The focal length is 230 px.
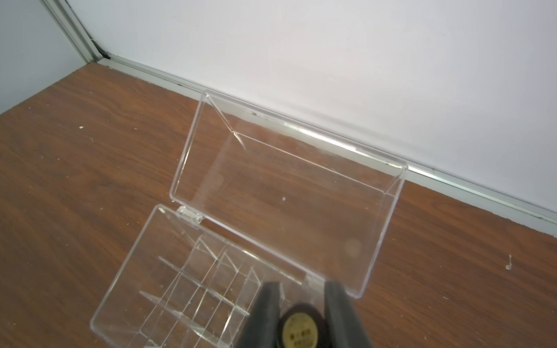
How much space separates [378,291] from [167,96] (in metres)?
0.471

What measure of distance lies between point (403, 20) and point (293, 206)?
0.766ft

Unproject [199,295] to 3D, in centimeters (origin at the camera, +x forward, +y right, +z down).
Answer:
(26.4, -8.4, 12.3)

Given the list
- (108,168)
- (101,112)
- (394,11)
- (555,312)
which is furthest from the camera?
(101,112)

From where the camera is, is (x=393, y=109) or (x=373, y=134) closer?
(x=393, y=109)

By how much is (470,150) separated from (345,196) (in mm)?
164

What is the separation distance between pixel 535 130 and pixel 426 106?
0.345ft

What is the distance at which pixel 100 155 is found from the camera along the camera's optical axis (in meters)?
0.385

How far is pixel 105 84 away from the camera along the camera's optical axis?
49.0 cm

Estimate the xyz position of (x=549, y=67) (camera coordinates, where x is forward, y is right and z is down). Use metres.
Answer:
(0.183, 0.237, -0.087)

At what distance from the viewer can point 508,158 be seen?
0.260 m

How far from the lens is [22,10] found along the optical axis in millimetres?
427

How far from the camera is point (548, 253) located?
271 mm

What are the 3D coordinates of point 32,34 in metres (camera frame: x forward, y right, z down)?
(0.448, -0.460, -0.246)

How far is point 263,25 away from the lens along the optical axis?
293mm

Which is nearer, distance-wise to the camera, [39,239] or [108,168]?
[39,239]

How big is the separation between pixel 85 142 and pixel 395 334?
1.674 feet

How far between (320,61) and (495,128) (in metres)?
0.214

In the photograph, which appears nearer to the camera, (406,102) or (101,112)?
(406,102)

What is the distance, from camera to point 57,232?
316 mm

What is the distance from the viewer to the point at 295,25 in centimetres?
27.2

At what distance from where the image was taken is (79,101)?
460mm

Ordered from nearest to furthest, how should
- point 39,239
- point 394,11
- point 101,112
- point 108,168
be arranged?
point 394,11
point 39,239
point 108,168
point 101,112
